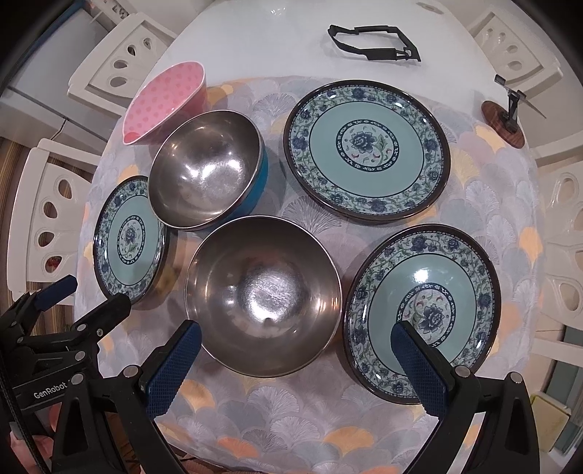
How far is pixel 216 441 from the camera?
213mm

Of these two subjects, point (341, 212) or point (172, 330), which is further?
point (172, 330)

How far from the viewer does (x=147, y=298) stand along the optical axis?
0.237m

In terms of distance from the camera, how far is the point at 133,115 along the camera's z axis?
8.23 inches

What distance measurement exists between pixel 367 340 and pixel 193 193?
0.742 feet

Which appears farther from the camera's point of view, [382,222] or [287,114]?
[287,114]

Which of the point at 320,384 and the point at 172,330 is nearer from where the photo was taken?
the point at 320,384

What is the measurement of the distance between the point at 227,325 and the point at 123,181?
0.259 metres

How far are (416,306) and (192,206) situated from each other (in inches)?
9.67

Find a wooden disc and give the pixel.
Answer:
(504, 120)

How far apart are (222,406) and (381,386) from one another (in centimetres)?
17.9

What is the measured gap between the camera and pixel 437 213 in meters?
0.188

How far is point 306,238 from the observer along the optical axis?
0.167 meters

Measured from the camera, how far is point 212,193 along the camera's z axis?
0.221 metres

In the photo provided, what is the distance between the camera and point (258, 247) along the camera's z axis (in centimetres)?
18.8

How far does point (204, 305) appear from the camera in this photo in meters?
0.186

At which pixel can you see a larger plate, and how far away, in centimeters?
(366, 151), 20.3 centimeters

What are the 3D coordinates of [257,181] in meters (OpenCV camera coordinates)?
(-0.029, -0.064, 0.181)

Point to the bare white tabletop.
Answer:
(262, 43)

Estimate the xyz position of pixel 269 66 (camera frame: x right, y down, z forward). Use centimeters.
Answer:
(-3.2, -27.6, 23.9)
